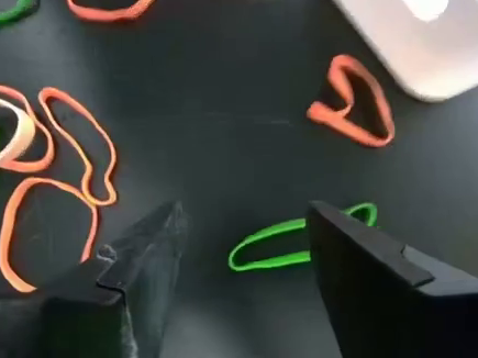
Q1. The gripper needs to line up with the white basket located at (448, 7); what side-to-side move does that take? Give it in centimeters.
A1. Right by 9 centimeters.

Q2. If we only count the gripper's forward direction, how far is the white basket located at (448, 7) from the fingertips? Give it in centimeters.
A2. Roughly 7 centimeters.

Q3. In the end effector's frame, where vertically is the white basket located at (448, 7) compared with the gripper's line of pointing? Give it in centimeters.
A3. Up by 6 centimeters.

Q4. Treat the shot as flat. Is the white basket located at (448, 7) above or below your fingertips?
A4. Above.

